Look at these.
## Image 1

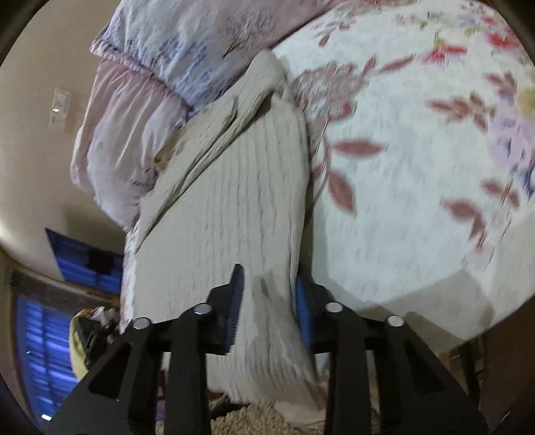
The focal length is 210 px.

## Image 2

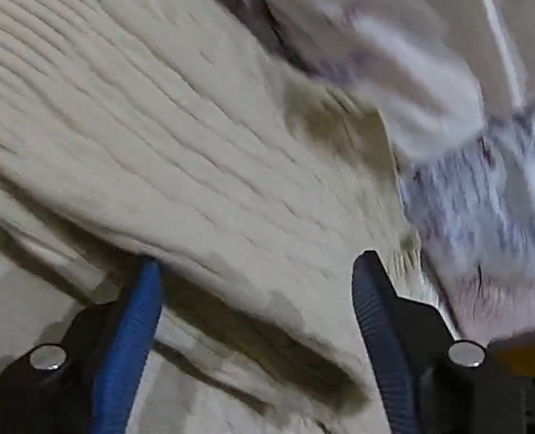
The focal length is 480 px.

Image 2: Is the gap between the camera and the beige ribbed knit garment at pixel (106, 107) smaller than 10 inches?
Yep

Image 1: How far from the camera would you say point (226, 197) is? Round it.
Approximately 9 inches

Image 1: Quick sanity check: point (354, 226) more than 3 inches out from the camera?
Yep

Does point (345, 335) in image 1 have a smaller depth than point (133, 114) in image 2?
Yep

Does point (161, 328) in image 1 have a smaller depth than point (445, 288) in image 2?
Yep

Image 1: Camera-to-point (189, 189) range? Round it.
Approximately 12 inches

